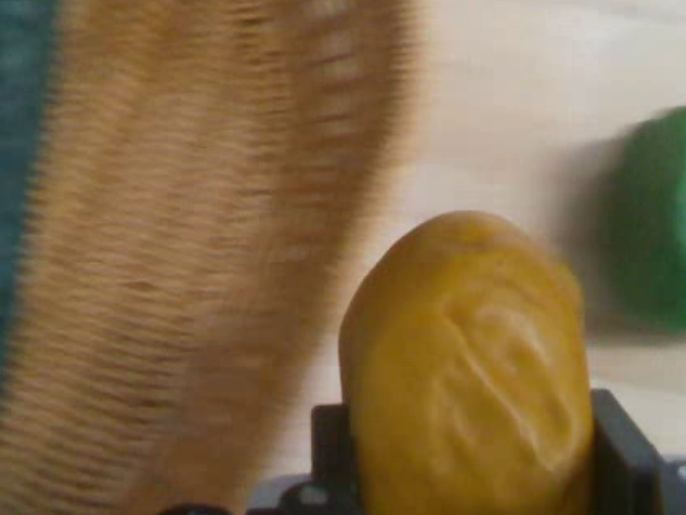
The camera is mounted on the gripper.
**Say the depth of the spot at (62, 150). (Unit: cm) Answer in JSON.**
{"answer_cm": 37.1}

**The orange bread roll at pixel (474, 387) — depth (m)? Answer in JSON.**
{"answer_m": 0.161}

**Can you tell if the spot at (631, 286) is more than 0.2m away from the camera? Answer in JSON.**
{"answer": true}

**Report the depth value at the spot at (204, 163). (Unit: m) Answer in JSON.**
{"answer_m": 0.376}

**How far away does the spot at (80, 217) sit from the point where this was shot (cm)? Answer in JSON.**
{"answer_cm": 36.9}

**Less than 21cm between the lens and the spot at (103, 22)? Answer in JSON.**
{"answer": false}

